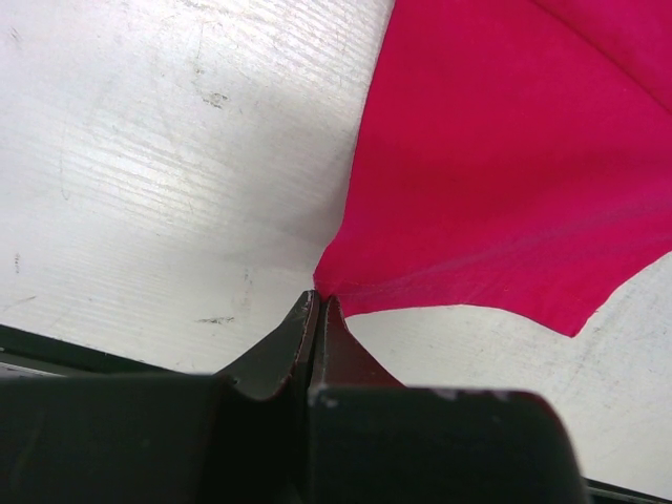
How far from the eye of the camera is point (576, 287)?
0.231 metres

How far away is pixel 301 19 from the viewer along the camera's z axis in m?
0.164

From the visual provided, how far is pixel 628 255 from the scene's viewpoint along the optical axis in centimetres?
22.6

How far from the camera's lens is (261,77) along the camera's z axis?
0.170m

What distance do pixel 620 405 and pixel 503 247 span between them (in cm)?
16.4

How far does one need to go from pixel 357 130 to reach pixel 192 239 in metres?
0.091

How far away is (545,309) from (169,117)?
0.218 m

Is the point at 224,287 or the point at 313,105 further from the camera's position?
the point at 224,287

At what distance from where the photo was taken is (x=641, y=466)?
303 millimetres

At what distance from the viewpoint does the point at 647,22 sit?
0.176 metres

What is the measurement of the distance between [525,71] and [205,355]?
0.206 m

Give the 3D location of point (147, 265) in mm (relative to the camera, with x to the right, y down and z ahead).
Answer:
(-88, 4, 195)

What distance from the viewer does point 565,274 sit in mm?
226

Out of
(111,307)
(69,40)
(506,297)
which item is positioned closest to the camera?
(69,40)

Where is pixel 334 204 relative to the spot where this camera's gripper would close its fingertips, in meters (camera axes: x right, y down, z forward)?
(0.005, -0.042, 0.046)

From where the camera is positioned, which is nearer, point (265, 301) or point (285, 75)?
point (285, 75)

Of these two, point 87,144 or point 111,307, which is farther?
point 111,307

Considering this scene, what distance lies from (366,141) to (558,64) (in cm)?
9.1

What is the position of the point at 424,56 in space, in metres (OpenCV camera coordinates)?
(0.038, -0.084, 0.171)

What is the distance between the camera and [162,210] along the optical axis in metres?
0.186

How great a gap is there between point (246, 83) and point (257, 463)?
155 mm

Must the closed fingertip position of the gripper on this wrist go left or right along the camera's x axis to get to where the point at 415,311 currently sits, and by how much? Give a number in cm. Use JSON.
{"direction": "right", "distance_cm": 4.9}

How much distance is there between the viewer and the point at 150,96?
6.60 inches

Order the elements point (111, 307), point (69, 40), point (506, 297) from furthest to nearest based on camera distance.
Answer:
point (506, 297) > point (111, 307) > point (69, 40)

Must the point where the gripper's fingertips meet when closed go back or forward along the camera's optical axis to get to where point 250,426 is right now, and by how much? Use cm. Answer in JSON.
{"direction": "back", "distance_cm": 10.4}

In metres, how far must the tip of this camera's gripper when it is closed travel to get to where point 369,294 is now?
0.063

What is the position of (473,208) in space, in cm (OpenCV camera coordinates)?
(6.7, -2.3, 19.9)
